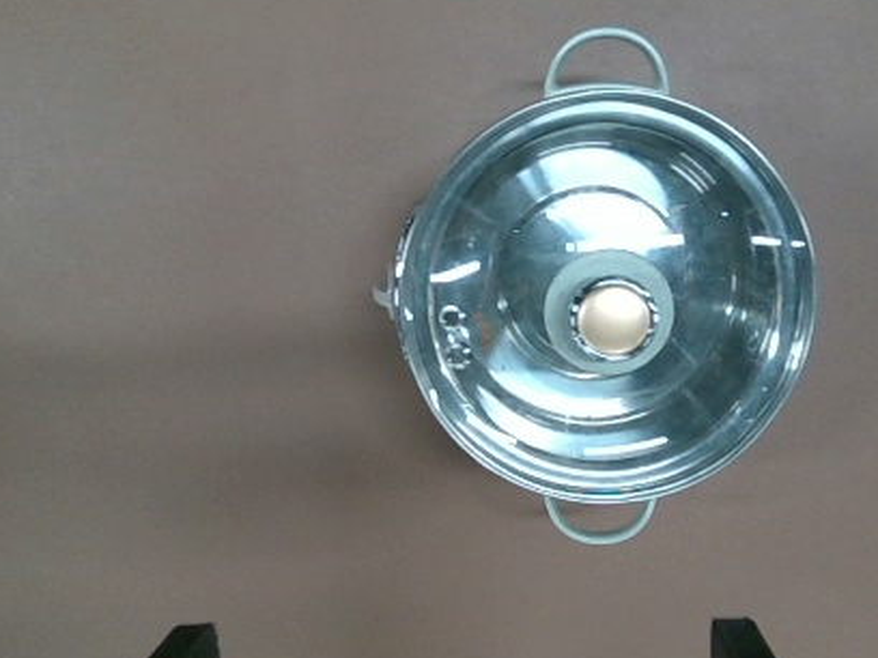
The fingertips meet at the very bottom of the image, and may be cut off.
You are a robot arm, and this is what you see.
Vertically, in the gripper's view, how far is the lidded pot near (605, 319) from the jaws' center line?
It's 3.5 cm up.
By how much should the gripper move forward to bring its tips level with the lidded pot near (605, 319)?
Estimated 27.6 cm.
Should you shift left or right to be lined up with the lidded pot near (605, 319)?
Confirmed: right.
